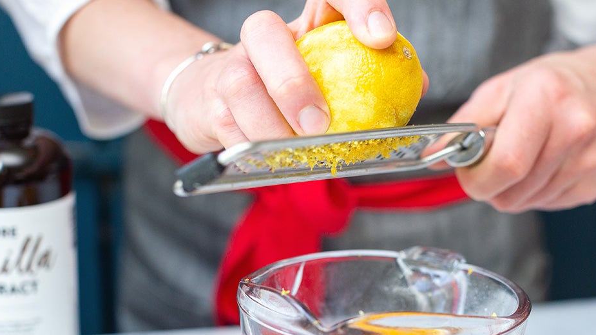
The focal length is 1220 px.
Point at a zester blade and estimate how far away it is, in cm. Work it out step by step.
Location: (331, 156)
Opposite edges: (178, 174), (491, 138)
Size in pixels = √((491 - 178)² + (174 - 138)²) = 315 px
True size ≈ 14.0 cm
Depth = focal length · true size / size in pixels = 1220 · 14.0 / 315 = 54.2 cm
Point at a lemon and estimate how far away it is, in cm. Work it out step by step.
Location: (363, 77)
Opposite edges: (299, 38), (413, 109)
Size in pixels = √((413 - 299)² + (109 - 38)²) = 134 px
True size ≈ 6.0 cm
Depth = focal length · true size / size in pixels = 1220 · 6.0 / 134 = 54.6 cm
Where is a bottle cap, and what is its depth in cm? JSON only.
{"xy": [5, 109], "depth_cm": 67.2}
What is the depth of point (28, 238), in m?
0.672
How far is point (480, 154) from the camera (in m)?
0.668
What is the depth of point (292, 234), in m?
0.909
